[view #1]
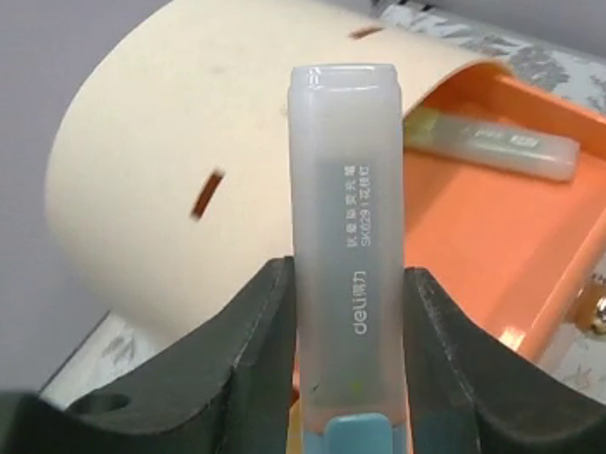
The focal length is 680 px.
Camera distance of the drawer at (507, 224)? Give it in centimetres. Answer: ~32.4 cm
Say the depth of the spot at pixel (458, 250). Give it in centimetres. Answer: ~32.2 cm
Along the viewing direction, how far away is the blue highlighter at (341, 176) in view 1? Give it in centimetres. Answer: ~14.8 cm
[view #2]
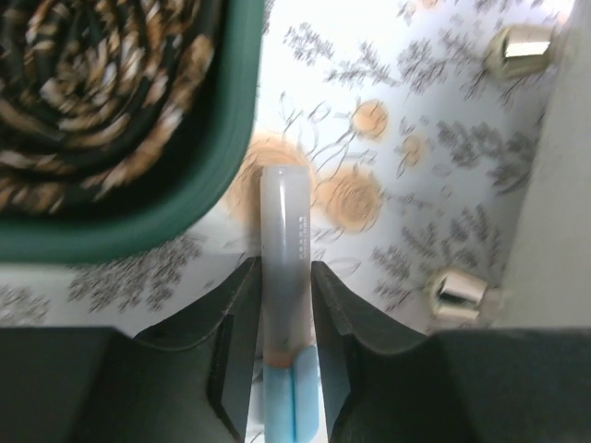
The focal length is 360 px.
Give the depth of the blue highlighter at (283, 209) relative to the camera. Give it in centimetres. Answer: ~14.0 cm
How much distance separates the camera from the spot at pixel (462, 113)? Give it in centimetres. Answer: ~18.6 cm
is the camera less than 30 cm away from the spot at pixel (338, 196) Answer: Yes
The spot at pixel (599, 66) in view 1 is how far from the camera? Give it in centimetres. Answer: ~59.2 cm
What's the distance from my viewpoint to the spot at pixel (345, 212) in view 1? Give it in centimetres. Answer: ~14.9 cm
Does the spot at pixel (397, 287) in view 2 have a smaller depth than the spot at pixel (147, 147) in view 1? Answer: Yes
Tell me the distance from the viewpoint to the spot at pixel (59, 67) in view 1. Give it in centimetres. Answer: ~45.2 cm
